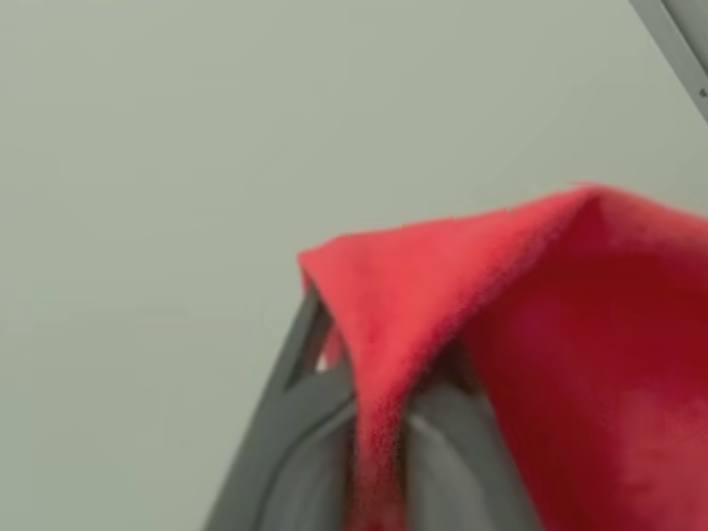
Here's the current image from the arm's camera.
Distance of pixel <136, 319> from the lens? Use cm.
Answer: It's about 56.8 centimeters away.
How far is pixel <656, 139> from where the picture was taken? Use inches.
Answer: Approximately 29.8 inches.
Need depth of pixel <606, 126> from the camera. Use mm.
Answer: Looks like 733 millimeters.
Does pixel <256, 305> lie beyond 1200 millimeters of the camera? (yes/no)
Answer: no
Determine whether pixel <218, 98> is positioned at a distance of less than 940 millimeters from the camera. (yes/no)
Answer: yes
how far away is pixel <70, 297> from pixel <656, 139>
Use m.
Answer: Somewhere around 0.545 meters.
